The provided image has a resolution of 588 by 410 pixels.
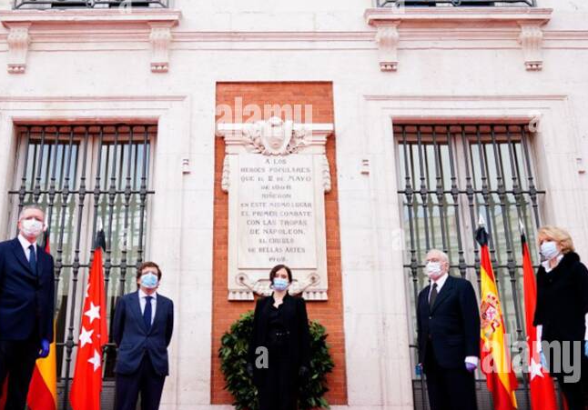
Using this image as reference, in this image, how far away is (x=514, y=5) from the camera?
9656mm

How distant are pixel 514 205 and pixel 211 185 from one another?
144 inches

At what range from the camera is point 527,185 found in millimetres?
9145

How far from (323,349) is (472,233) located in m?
2.43

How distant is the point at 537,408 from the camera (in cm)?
744

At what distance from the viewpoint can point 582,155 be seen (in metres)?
8.99

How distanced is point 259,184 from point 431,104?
2398 mm

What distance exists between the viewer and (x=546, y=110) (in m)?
9.20

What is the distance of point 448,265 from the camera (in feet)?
25.5

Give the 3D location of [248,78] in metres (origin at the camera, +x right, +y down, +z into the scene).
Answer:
(-0.58, -1.60, 9.23)

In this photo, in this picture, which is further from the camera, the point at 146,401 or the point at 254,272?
the point at 254,272

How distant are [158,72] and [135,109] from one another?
58 centimetres

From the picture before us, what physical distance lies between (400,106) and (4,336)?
5334mm

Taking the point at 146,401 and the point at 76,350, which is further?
the point at 76,350

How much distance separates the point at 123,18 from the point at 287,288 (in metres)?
4.21

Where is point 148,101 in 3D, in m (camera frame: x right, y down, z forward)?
(-1.82, -1.30, 9.09)

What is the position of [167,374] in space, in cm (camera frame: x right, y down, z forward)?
(-117, 155, 682)

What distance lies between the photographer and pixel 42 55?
9255mm

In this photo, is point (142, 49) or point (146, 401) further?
point (142, 49)

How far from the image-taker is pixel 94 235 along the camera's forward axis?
872 centimetres

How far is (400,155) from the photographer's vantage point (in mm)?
9247
